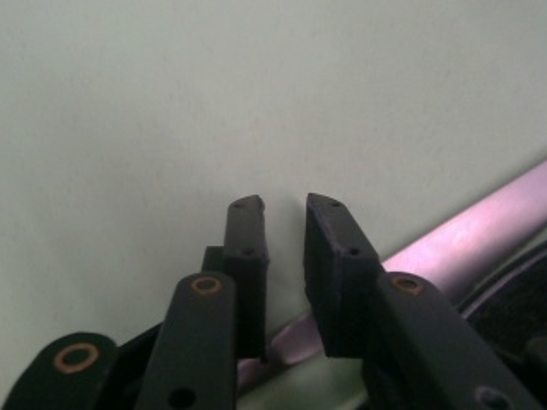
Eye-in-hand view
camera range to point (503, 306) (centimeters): 8.0
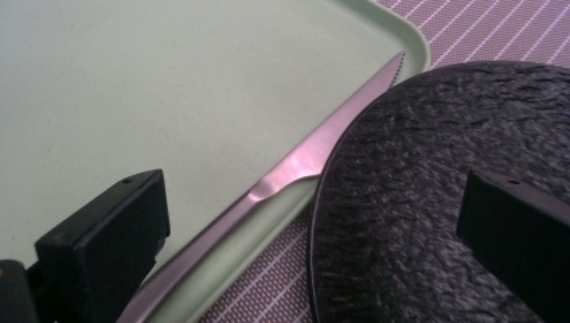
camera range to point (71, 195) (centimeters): 15.5
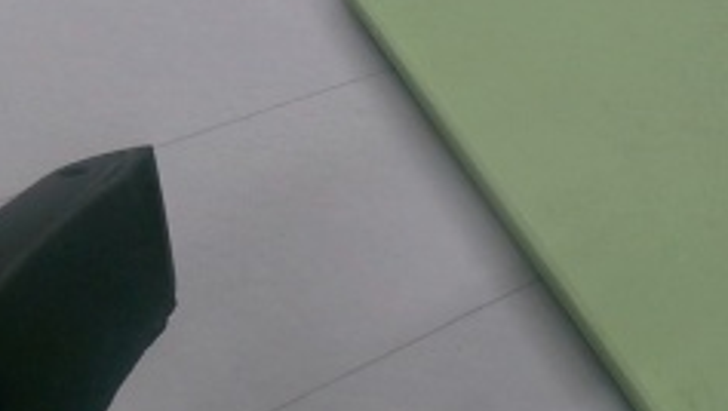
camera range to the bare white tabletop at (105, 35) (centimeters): 25.5
